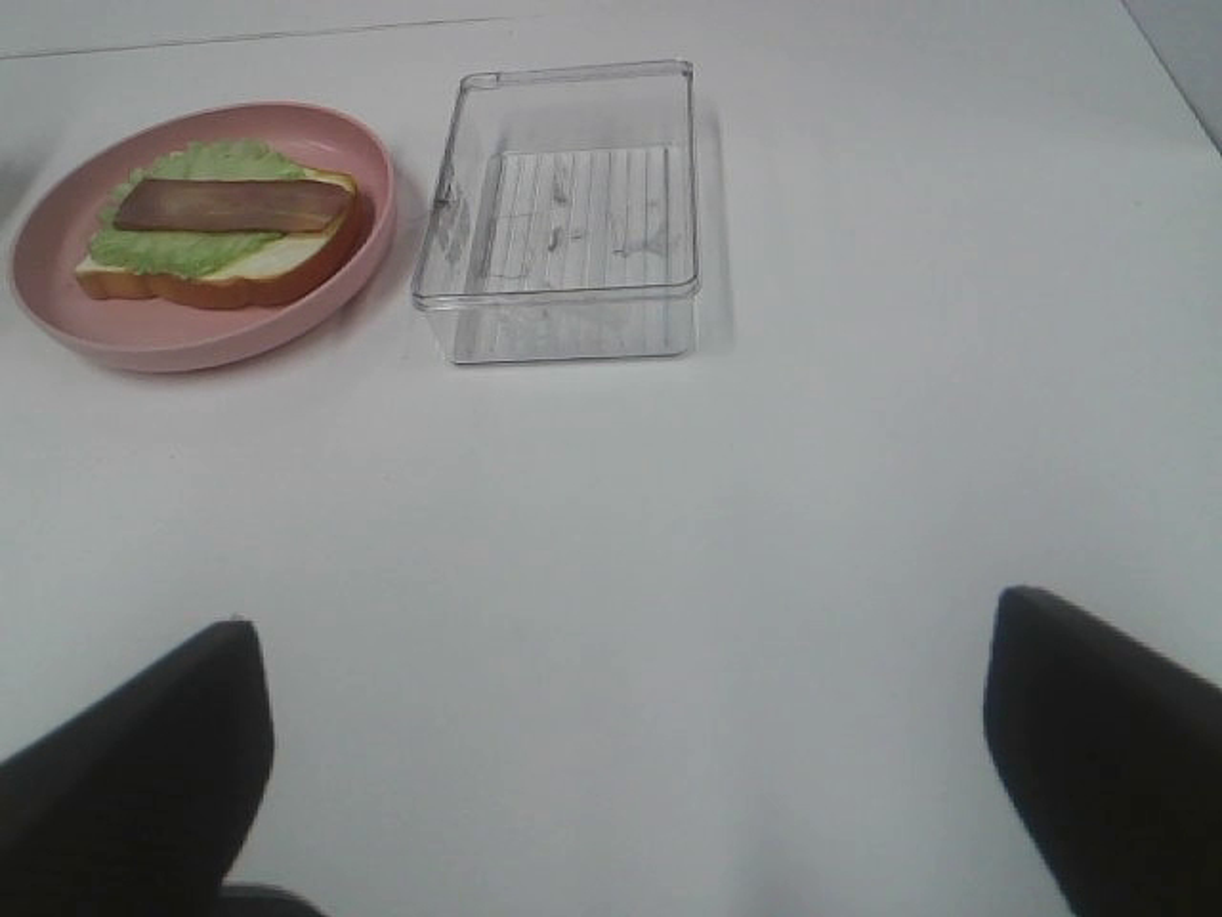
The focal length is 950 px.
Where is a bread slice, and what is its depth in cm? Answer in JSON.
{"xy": [291, 266], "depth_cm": 48.7}
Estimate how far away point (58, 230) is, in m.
0.539
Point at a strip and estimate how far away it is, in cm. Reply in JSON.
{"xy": [291, 205], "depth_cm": 51.0}
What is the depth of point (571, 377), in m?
0.456
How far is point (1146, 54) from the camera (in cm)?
57.2
